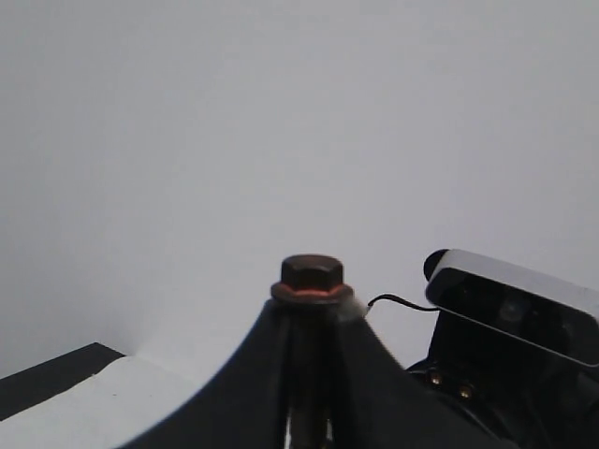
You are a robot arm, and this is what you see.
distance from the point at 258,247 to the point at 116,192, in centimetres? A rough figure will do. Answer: around 26 cm
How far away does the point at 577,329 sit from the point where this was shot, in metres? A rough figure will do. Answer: around 0.19 m
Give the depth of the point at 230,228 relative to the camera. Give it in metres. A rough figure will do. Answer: around 0.70 m
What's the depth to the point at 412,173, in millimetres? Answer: around 608 mm
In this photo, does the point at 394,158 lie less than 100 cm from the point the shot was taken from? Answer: yes
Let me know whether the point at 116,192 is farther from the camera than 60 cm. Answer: yes
